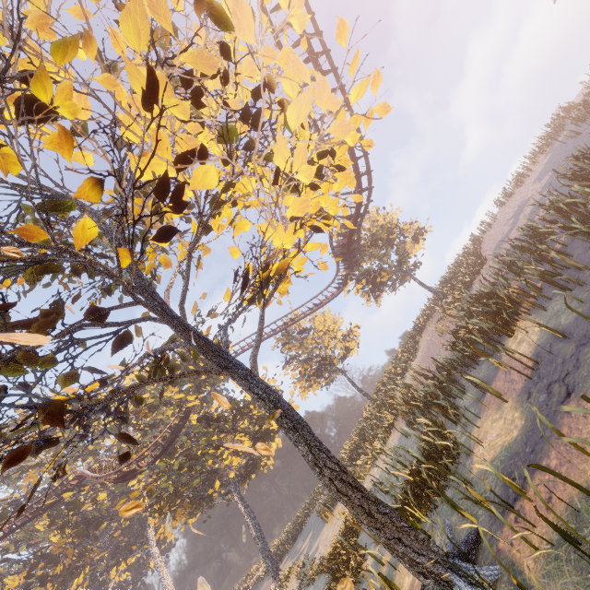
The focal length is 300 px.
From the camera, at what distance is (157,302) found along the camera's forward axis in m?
5.71

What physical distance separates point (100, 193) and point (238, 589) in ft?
167

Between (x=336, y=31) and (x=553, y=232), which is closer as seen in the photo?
(x=336, y=31)

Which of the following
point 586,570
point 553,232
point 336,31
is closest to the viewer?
point 586,570

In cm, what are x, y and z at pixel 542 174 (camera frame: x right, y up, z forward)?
(1881, 914, 2242)

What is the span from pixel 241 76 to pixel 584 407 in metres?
8.12

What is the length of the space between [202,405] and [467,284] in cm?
2484

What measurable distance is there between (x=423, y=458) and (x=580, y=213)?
836 centimetres

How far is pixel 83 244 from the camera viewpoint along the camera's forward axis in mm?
4320

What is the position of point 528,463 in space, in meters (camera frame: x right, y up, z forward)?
(4.21, -3.03, 5.32)

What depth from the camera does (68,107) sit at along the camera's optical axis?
7.99ft

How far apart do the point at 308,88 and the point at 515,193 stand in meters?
32.7

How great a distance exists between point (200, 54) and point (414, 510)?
10583 millimetres

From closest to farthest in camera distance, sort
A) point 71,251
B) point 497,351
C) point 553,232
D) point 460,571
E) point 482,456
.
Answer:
point 71,251 < point 460,571 < point 482,456 < point 497,351 < point 553,232

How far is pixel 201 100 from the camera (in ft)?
12.5

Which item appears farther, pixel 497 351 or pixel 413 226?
pixel 413 226

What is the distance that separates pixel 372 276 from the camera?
24266 mm

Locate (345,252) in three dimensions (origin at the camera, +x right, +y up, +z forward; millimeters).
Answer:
(3805, 3247, 22344)

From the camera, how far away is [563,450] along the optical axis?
15.6ft

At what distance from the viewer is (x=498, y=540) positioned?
15.9 feet

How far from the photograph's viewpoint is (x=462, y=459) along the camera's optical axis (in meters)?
7.77

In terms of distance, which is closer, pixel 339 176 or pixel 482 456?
pixel 339 176

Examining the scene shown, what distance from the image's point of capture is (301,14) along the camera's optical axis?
14.5 feet
